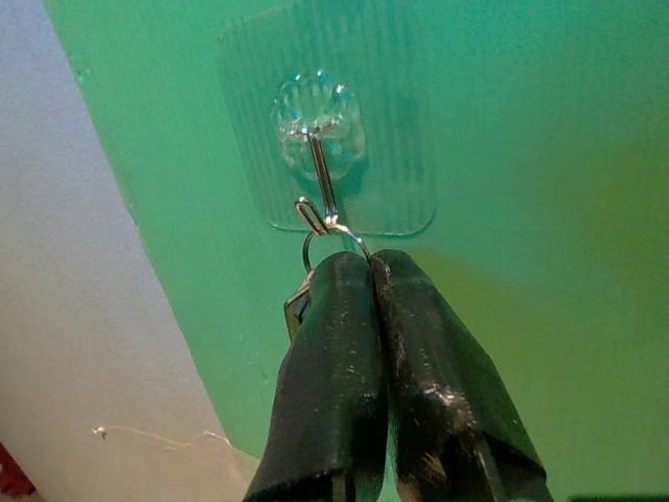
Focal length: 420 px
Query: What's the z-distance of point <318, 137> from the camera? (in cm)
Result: 11.4 centimetres
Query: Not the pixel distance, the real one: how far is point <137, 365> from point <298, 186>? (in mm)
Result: 188 millimetres
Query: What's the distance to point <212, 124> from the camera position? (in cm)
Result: 12.9 centimetres
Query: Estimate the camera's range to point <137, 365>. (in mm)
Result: 252 millimetres
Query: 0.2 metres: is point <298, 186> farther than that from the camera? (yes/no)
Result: no
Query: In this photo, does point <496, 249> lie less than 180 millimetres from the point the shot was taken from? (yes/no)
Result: yes
